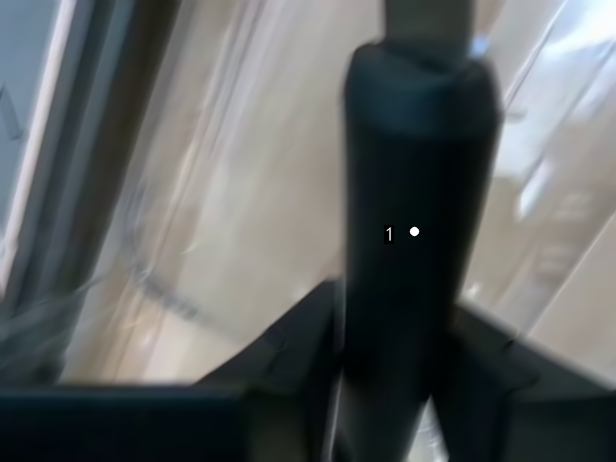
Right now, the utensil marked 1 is 2.3 inches from the gripper tips.
